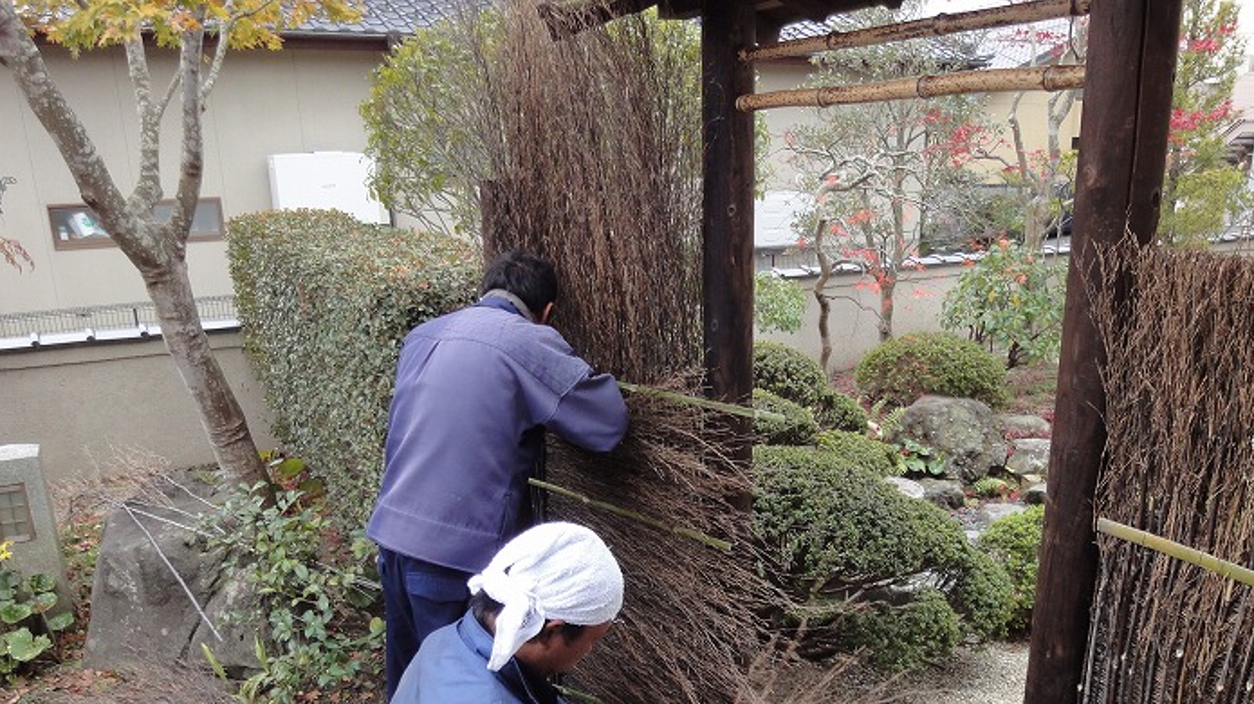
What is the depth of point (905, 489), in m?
8.074
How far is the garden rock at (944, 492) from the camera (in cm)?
828.1
